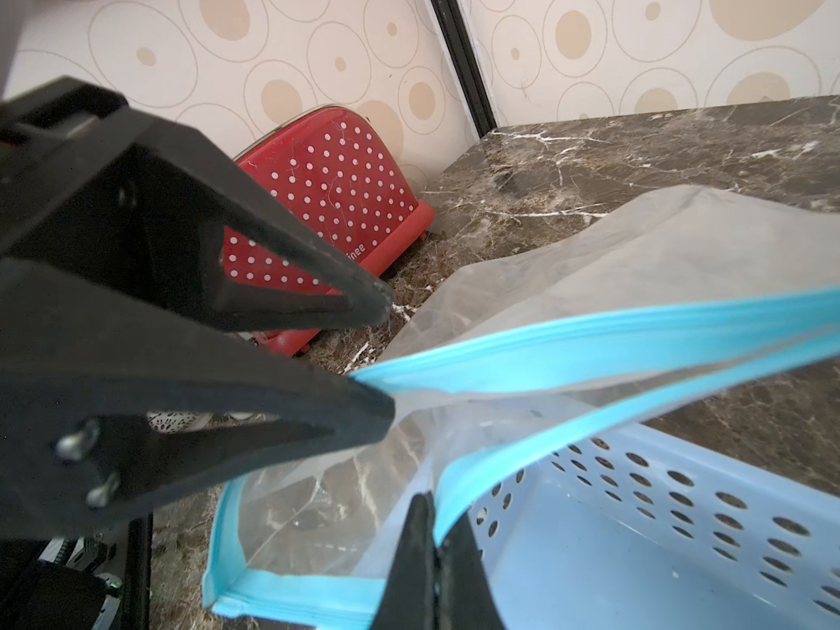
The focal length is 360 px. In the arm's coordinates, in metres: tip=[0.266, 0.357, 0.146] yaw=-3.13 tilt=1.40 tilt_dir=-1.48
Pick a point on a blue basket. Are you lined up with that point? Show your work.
Blue basket: at (638, 532)
Where the gripper would land, going straight down: below the image
Offset right in the image ≈ 0.049 m
Offset up in the image ≈ 0.035 m
Image right, in the arm's axes = (cos(yaw), sin(yaw)) = (cos(-3.13), sin(-3.13)) = (-1.000, -0.012)
Image up, in the arm's axes = (-sin(yaw), cos(yaw)) = (0.012, -1.000)
Move = offset right × image right + offset up × image up = 0.049 × (-1.000, -0.012) + 0.035 × (0.012, -1.000) = (-0.049, -0.036) m
Goal = tip + move = (0.266, 0.357) + (-0.049, -0.036) = (0.217, 0.321) m
Length of the move = √((-0.049)² + (-0.036)²) = 0.061 m
Lined up (within 0.02 m)? 0.061 ≥ 0.02, so no
